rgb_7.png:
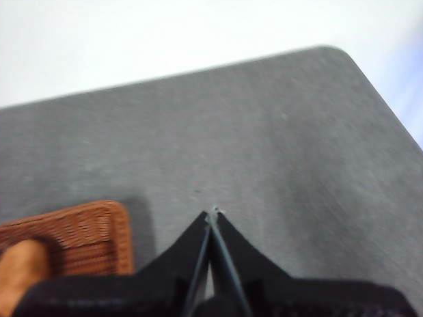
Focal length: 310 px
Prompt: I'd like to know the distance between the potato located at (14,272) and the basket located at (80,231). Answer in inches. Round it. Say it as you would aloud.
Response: Three inches

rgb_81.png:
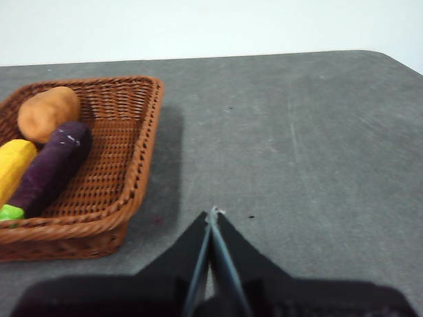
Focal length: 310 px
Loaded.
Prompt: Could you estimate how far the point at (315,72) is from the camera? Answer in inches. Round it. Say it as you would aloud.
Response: Twenty-four inches

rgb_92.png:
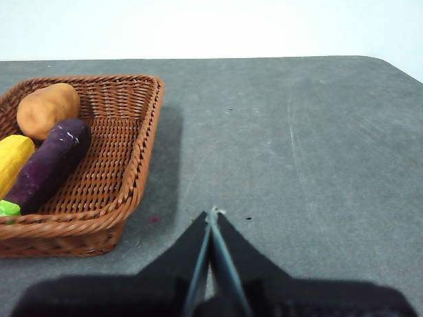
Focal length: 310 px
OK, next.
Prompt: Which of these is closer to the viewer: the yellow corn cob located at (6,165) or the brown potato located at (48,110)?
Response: The yellow corn cob

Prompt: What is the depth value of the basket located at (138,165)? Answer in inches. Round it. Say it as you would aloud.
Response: Ten inches

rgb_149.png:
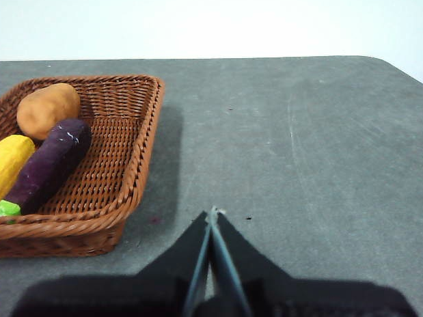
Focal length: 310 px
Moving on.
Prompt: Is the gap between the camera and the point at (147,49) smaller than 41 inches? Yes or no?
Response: Yes

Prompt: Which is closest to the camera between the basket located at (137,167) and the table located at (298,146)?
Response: The basket

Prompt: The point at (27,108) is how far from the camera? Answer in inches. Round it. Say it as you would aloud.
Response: Thirteen inches

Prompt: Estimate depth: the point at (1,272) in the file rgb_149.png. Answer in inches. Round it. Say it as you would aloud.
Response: Ten inches

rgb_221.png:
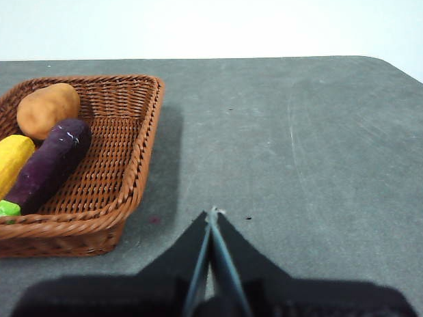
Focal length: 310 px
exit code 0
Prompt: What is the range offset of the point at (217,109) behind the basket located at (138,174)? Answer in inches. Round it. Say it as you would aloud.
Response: Nine inches

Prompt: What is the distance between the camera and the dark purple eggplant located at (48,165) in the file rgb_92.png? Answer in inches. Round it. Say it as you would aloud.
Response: Eleven inches

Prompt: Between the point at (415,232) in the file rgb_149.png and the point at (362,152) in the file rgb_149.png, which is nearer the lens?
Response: The point at (415,232) in the file rgb_149.png

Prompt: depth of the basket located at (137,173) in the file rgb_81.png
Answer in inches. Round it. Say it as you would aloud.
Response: Ten inches

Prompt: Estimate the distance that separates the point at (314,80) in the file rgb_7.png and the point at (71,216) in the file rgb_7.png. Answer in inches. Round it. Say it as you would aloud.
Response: Nineteen inches

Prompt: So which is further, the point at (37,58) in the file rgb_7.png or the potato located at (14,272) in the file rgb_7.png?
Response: The point at (37,58) in the file rgb_7.png

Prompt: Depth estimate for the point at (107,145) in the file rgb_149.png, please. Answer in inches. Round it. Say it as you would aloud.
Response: Fifteen inches

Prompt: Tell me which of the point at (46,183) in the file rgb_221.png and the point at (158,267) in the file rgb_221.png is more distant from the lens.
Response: The point at (46,183) in the file rgb_221.png

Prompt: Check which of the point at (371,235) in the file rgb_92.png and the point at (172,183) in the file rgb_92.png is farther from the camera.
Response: The point at (172,183) in the file rgb_92.png

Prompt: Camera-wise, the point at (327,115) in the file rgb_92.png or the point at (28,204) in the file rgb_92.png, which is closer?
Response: The point at (28,204) in the file rgb_92.png

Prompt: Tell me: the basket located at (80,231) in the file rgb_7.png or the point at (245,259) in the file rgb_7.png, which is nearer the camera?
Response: The point at (245,259) in the file rgb_7.png

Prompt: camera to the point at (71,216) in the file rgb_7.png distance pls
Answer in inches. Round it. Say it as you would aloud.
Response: Sixteen inches

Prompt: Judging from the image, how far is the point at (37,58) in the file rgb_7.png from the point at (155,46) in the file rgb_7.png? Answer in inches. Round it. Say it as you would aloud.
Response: Eight inches

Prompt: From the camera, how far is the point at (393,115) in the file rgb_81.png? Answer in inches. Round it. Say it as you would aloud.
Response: Eighteen inches

